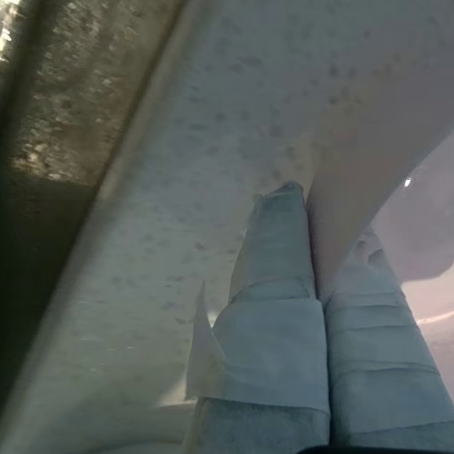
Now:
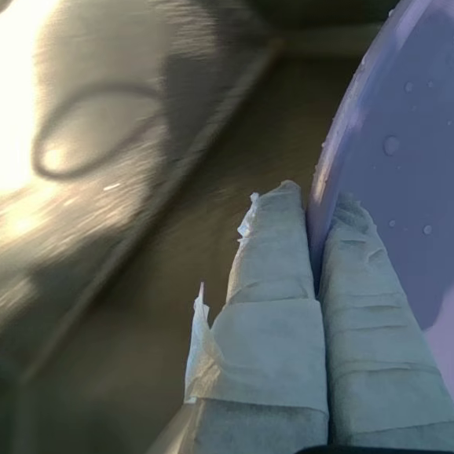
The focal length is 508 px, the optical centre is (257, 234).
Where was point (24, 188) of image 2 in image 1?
out of view
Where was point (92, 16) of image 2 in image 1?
out of view
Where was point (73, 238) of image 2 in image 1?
out of view
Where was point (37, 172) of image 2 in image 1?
out of view
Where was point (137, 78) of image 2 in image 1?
out of view
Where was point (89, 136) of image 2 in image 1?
out of view
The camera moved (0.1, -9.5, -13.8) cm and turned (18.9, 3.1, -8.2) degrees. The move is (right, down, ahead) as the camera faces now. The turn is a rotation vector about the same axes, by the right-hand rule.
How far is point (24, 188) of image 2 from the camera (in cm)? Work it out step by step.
Match in image 1: out of view, so can't triangulate
Estimated depth ≈ 40.8 cm
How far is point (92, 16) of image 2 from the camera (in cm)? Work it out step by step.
Match in image 1: out of view, so can't triangulate
Estimated depth ≈ 38.7 cm
